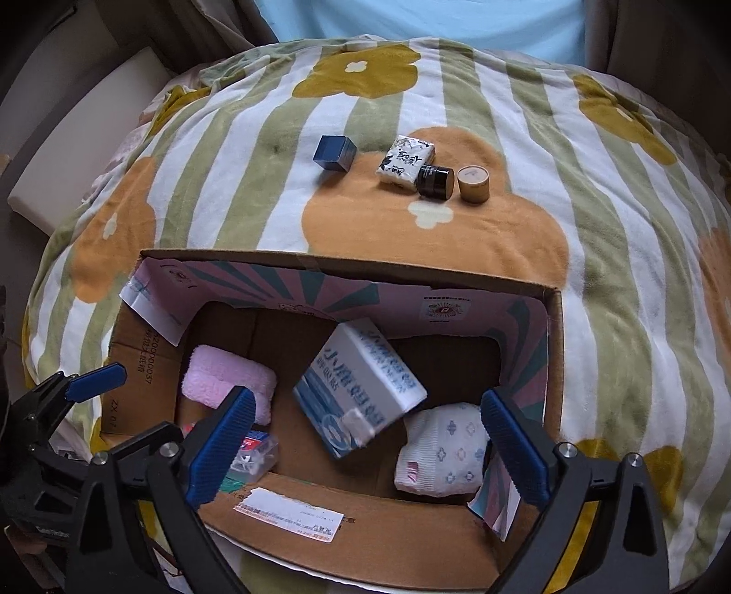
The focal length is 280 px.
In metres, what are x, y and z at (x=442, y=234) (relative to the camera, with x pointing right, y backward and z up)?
(0.069, -0.244, 0.072)

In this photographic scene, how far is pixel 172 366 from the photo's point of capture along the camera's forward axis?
226 mm

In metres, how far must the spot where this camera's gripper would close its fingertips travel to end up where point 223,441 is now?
0.071

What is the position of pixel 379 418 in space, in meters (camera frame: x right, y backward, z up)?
(0.008, -0.171, -0.068)

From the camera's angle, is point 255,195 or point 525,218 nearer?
point 525,218

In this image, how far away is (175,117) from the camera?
367mm

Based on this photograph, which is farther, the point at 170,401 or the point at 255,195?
the point at 255,195

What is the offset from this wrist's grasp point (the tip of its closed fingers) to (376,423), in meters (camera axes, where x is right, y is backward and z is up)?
(0.005, -0.042, -0.035)

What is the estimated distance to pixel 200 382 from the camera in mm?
205

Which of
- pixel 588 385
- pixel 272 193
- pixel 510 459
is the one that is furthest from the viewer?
pixel 272 193

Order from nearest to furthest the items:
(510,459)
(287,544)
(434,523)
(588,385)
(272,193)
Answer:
1. (510,459)
2. (287,544)
3. (434,523)
4. (588,385)
5. (272,193)

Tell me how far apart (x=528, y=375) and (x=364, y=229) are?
7.68 inches

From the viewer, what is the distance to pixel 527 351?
0.151m

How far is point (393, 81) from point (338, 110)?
13.2cm

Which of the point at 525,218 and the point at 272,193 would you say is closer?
the point at 525,218

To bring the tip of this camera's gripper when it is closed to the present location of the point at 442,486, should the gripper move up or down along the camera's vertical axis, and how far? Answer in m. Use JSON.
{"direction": "down", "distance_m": 0.078}

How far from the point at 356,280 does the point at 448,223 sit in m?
0.144

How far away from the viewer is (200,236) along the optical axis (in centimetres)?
31.7

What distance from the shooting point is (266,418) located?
208mm

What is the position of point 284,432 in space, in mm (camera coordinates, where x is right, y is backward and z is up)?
(-69, -213, -101)

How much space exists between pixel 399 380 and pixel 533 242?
0.179 metres

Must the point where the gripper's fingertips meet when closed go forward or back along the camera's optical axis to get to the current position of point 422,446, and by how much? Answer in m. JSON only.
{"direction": "forward", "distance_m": 0.037}

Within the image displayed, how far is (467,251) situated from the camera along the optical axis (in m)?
0.232

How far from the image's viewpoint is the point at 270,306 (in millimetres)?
233

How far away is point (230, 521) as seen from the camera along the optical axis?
11.6 centimetres

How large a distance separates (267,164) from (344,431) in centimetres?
34.7
